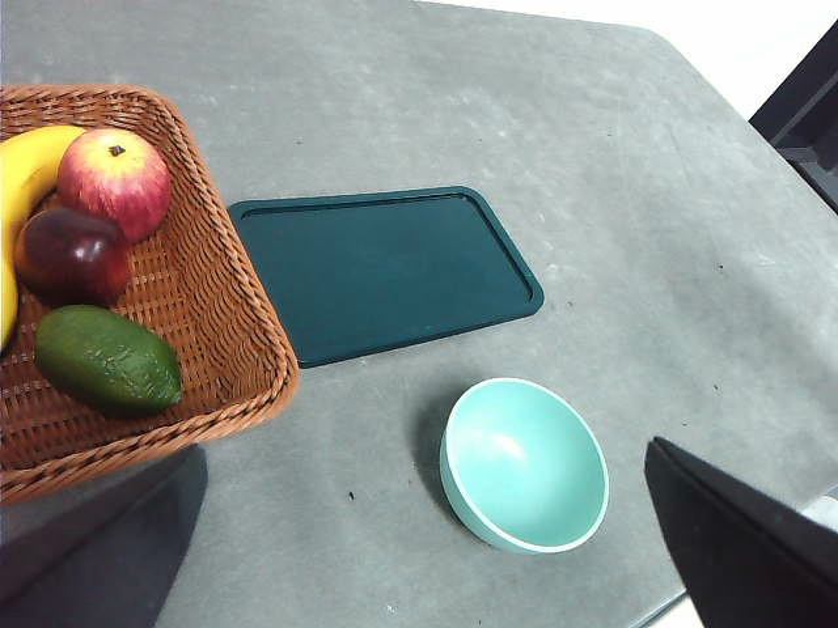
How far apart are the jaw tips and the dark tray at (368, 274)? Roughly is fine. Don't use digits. Forty centimetres
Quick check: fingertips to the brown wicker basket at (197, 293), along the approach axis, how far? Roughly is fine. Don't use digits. Twenty-nine centimetres
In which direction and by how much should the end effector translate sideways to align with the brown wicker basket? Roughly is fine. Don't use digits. Sixteen centimetres to the left
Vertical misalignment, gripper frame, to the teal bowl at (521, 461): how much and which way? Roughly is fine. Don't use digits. Nineteen centimetres down
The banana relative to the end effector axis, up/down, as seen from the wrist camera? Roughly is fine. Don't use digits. Three centimetres up
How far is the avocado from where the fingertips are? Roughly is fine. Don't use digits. Twenty-seven centimetres
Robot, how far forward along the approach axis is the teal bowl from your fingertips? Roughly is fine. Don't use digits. Twenty-eight centimetres
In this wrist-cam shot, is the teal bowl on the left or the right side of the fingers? Right
